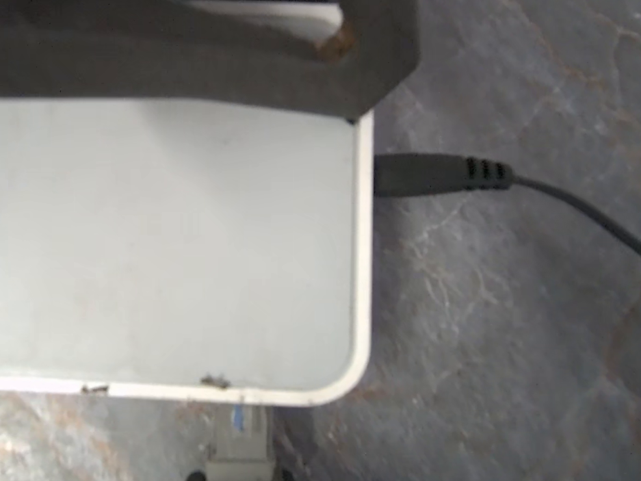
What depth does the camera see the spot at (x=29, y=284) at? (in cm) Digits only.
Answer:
7.5
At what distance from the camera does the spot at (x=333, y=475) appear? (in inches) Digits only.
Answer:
4.1
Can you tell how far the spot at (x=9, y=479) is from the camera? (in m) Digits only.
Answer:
0.090
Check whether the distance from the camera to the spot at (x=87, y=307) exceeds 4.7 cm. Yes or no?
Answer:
Yes.
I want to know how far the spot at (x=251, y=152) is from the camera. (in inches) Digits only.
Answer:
3.3
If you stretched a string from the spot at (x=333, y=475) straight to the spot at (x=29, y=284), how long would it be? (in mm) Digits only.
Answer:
73
